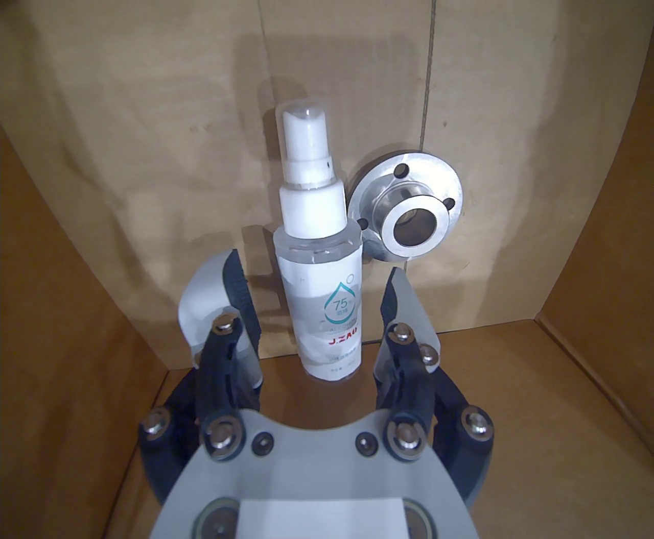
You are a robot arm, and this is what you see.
camera-to-spot at pixel [254, 30] distance: 8.2 centimeters
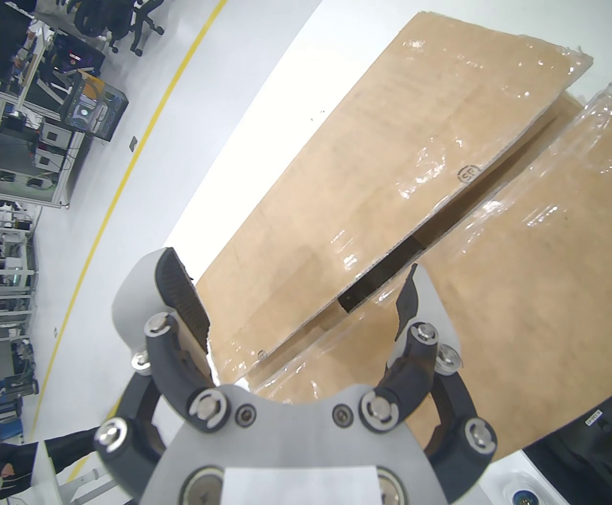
camera-to-spot at pixel [118, 102] distance: 207.1 centimeters
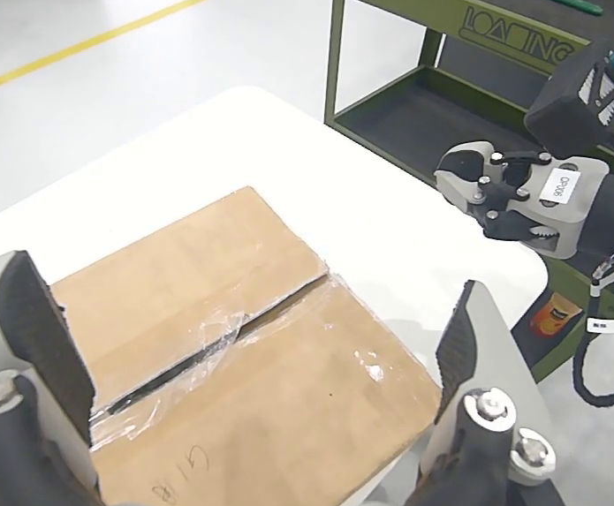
camera-to-spot at pixel [385, 151] distance: 96.2 centimeters
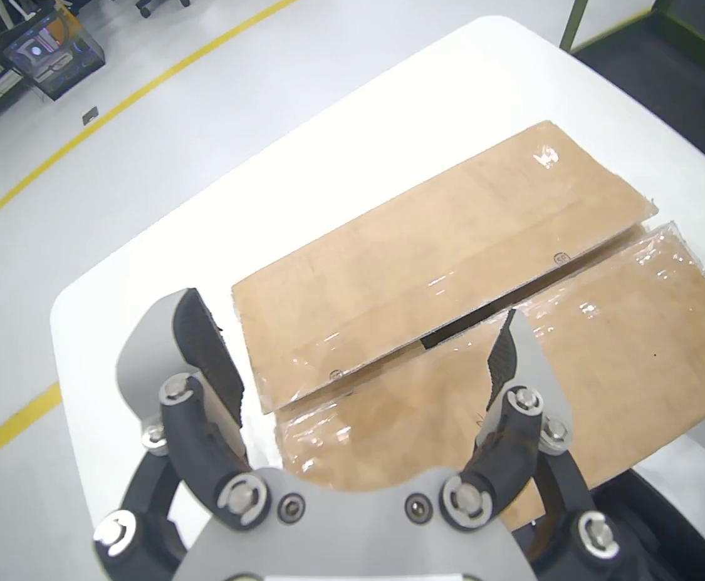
camera-to-spot at pixel [44, 474] distance: 108.9 centimeters
